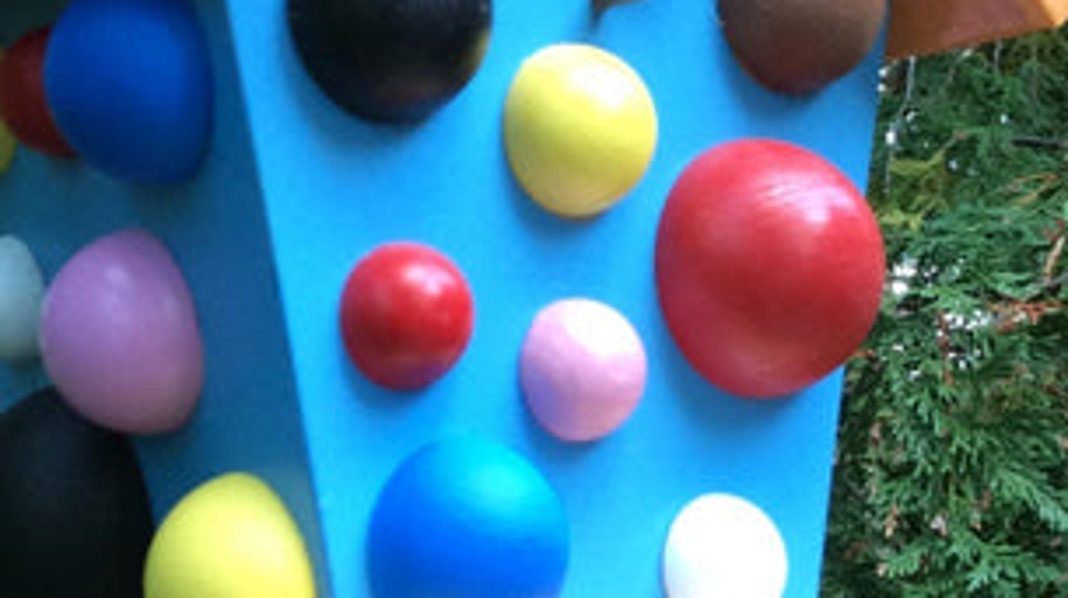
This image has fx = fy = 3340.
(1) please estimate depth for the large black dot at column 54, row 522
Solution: ~74.5 cm
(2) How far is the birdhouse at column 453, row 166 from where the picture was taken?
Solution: ~74.6 cm
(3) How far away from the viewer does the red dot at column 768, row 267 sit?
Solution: ~76.3 cm
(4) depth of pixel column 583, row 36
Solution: ~77.5 cm
